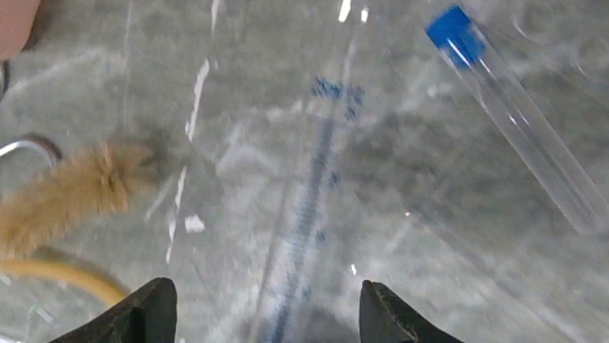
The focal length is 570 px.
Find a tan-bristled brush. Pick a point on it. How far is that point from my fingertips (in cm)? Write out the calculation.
Where the fingertips would meet: pixel (266, 296), depth ~ 14.9 cm
Tan-bristled brush: pixel (95, 182), depth ~ 21.5 cm
Forward = object depth - fingertip depth = 21.5 - 14.9 = 6.6 cm
Right of the fingertips ~ -6.8 cm
Down from the fingertips ~ -3.5 cm
Total distance = sqrt(forward**2 + right**2 + down**2) = sqrt(6.6**2 + (-6.8)**2 + (-3.5)**2) = 10.1 cm
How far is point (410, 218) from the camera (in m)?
0.20
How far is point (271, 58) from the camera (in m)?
0.20
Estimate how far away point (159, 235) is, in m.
0.24
